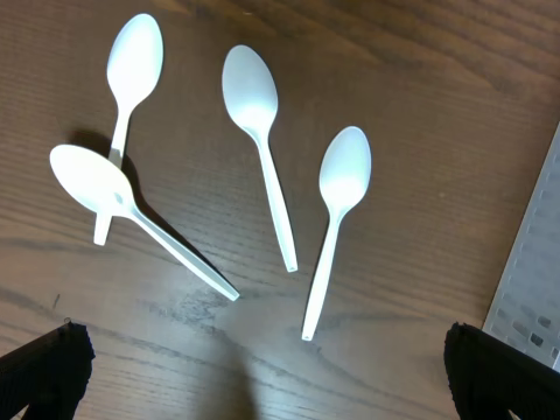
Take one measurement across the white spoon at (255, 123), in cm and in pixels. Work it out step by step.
Actual size ≈ 15.2 cm
Endpoints: (240, 46), (281, 252)
Apparent size = √((281 - 240)² + (252 - 46)²) = 210 px
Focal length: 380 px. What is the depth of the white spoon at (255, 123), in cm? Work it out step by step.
Depth = focal length × actual size / apparent size = 380 × 15.2 / 210 = 27.5 cm
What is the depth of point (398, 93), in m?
0.27
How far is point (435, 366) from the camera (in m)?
0.31
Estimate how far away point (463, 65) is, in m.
0.27
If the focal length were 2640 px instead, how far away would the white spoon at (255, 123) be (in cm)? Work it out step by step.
Depth = focal length × actual size / apparent size = 2640 × 15.2 / 210 = 191.1 cm
